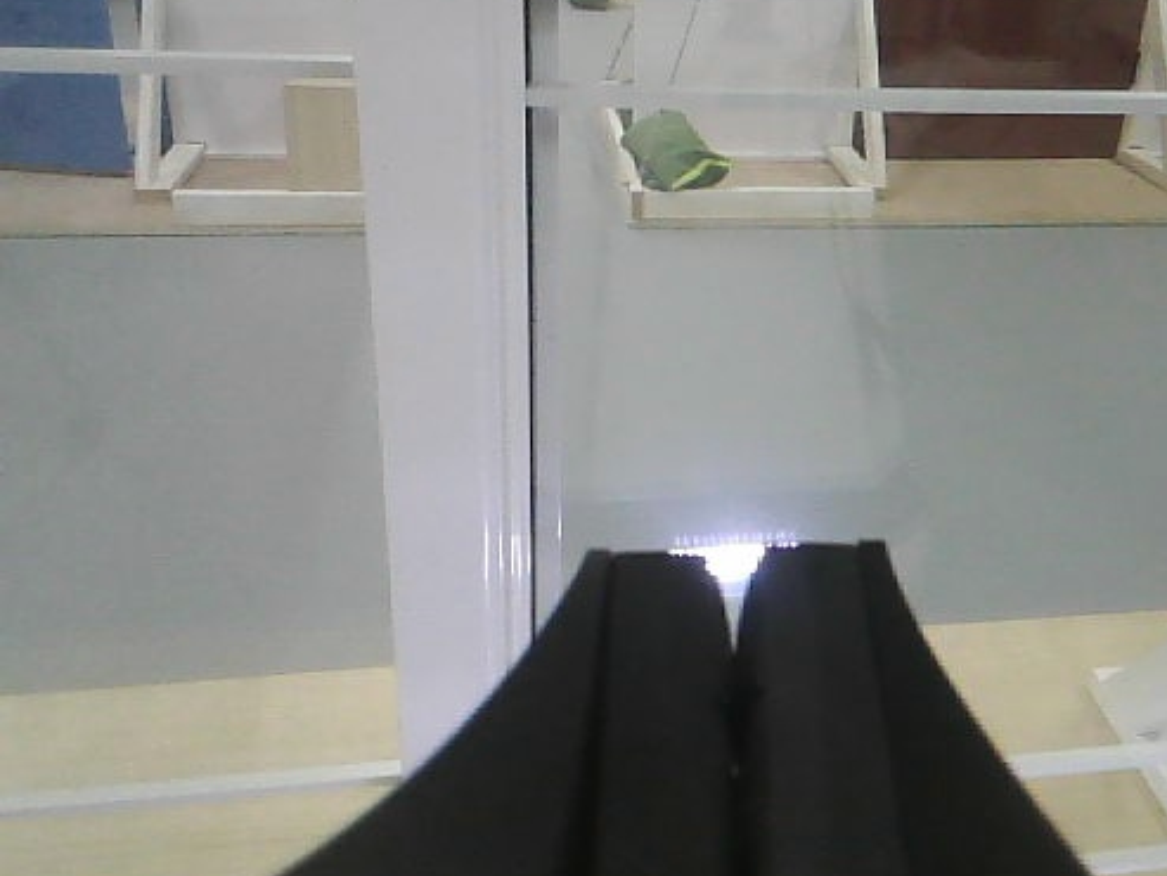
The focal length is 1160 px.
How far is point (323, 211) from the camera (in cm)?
55.6
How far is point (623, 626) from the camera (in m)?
0.100
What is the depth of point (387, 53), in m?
0.524
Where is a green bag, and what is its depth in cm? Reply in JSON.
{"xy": [671, 155], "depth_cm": 57.5}
